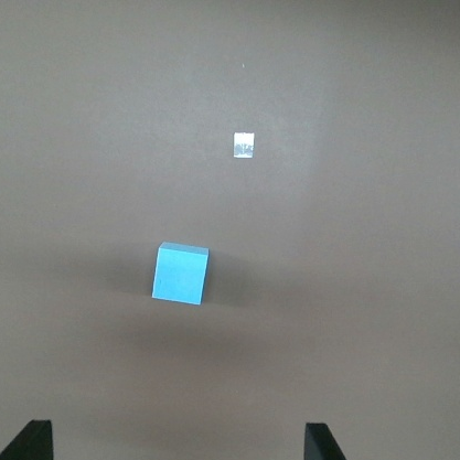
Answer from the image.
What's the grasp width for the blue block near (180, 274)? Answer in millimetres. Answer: around 62 millimetres
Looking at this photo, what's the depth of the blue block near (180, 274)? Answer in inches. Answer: around 20.3 inches
